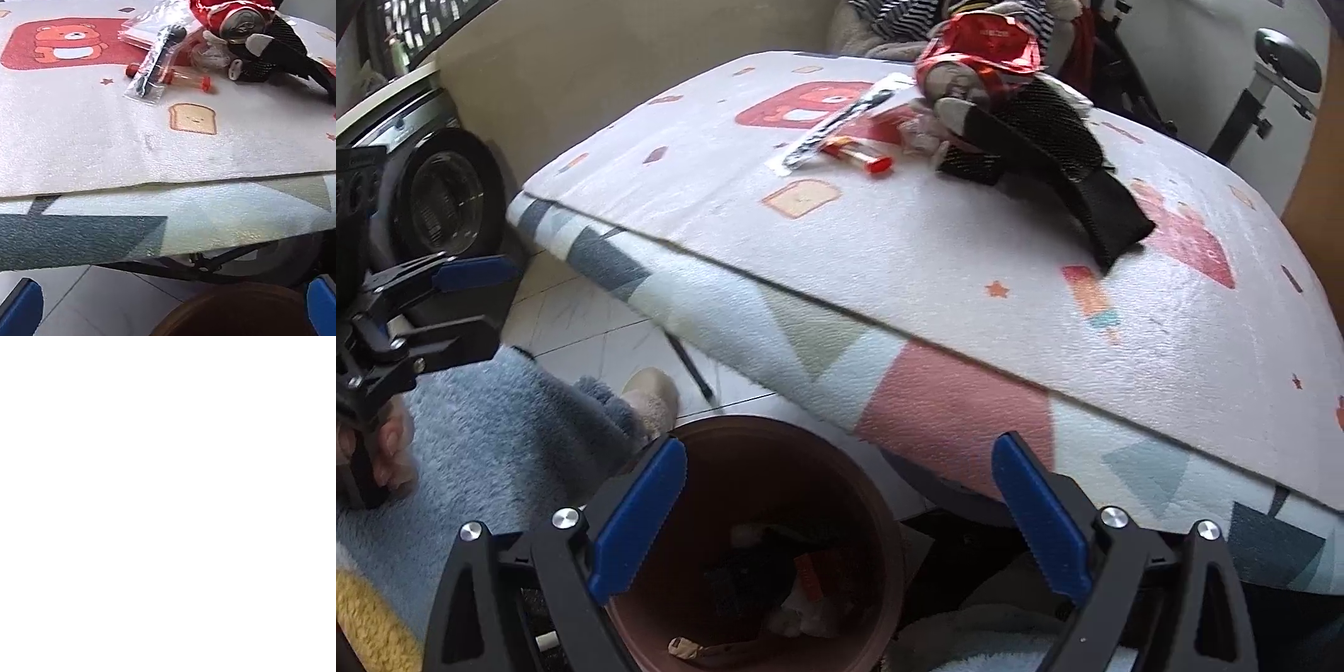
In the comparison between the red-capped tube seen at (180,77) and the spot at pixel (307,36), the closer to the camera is the red-capped tube seen at (180,77).
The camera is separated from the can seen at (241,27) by 31.1 cm.
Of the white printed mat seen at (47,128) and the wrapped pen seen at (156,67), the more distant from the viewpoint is the wrapped pen.
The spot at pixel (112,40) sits 39.1 cm from the camera.
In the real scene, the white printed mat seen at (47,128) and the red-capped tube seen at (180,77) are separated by 15.2 cm, point to point.
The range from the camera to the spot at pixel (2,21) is 41.9 cm.
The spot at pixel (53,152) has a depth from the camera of 22.0 cm.
